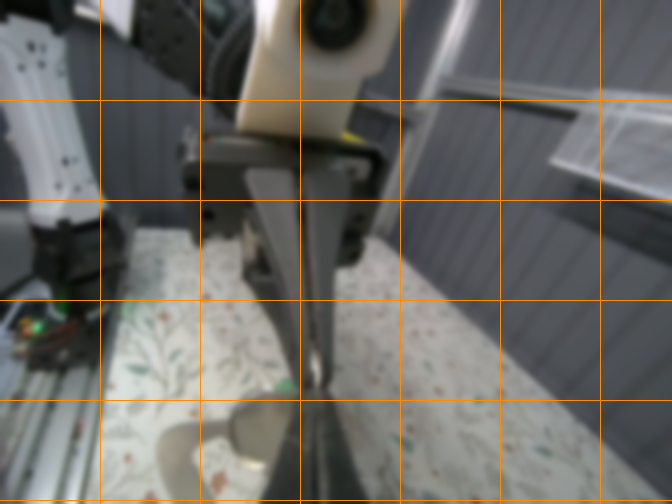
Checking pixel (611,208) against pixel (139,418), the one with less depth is pixel (139,418).
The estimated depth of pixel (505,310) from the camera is 680 mm.
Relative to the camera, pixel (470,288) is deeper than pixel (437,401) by 283 mm.
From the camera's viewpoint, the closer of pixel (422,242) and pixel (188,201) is pixel (188,201).
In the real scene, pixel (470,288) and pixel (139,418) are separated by 724 mm, point to point.
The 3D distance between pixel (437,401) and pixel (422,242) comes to 500 mm.
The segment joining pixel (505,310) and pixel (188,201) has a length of 733 mm.
